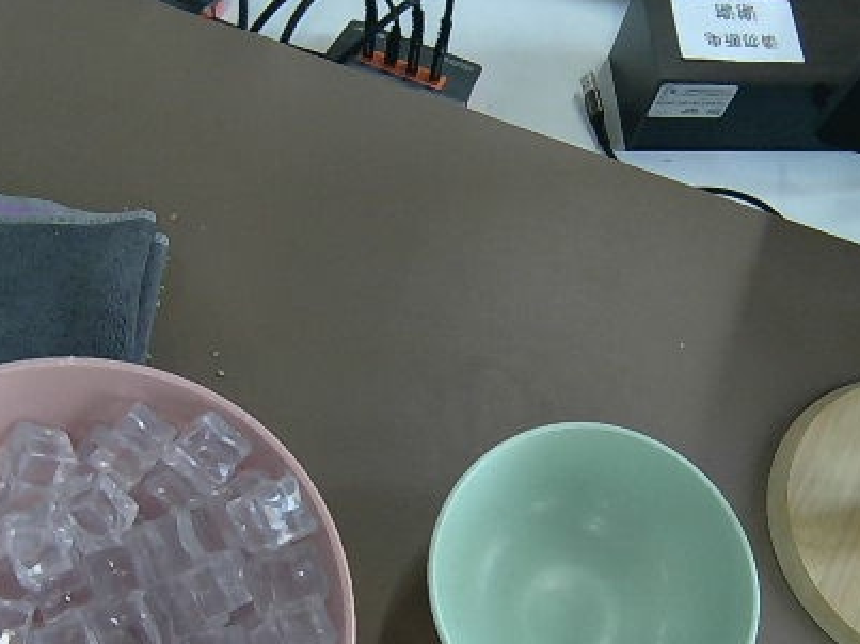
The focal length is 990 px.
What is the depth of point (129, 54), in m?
0.514
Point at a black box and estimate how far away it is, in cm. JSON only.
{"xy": [750, 118], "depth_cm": 63.9}
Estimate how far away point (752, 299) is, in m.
0.511
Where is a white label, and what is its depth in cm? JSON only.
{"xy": [739, 26], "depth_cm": 61.9}
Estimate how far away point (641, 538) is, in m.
0.430
